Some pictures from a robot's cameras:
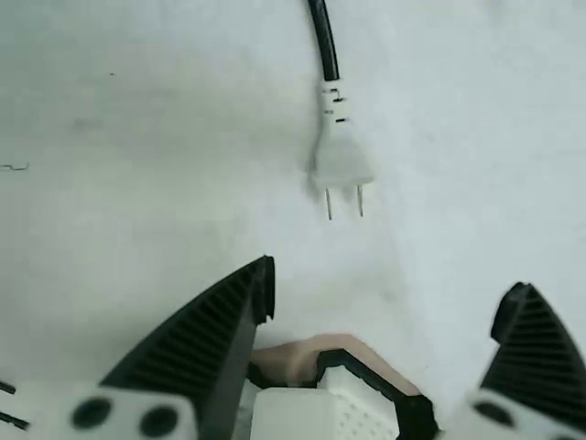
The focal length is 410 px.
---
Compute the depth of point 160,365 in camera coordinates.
about 87 mm

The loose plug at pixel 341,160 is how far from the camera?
about 151 mm

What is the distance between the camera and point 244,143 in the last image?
about 161 mm

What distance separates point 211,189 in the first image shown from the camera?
about 172 mm

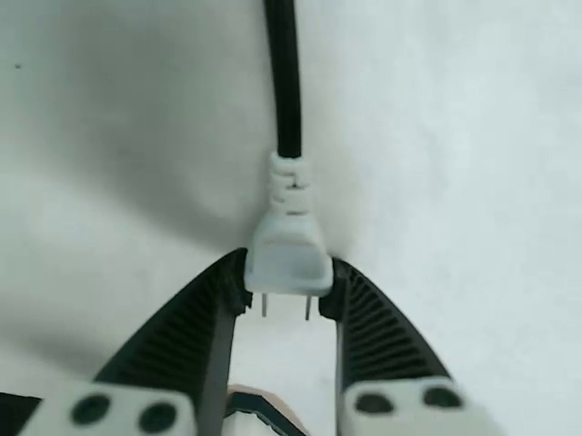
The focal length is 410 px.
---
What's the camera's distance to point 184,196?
about 109 mm

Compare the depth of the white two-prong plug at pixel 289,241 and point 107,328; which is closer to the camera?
the white two-prong plug at pixel 289,241

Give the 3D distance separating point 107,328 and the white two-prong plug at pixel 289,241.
about 99 mm

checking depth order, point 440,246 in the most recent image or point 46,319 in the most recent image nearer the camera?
point 440,246 in the most recent image

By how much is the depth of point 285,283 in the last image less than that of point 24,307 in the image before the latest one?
94 mm

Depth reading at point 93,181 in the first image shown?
about 171 mm

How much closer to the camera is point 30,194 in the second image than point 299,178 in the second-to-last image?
51 mm

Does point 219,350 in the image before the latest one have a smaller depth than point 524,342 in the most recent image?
yes

